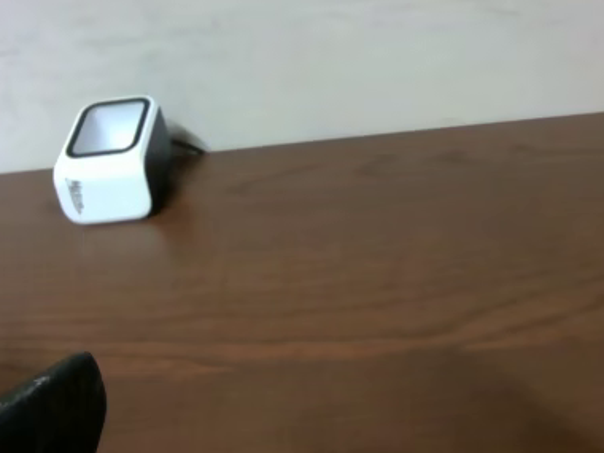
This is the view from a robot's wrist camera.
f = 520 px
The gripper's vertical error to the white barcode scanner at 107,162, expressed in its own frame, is 3 inches down.
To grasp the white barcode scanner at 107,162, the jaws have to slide left.
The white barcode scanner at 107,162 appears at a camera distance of 18 inches.
